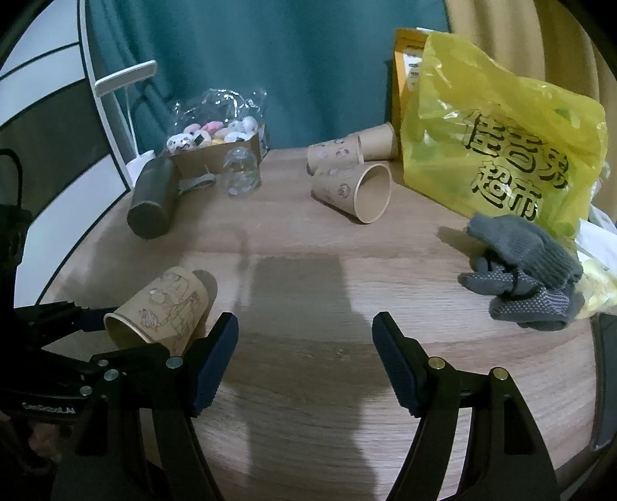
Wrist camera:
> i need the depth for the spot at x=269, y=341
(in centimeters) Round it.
approx. 19cm
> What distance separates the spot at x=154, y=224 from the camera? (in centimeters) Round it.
approx. 31cm
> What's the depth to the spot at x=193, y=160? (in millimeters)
approx. 440mm
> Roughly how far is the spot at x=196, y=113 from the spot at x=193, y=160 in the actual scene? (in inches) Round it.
approx. 5in
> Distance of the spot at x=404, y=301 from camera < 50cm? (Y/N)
Y
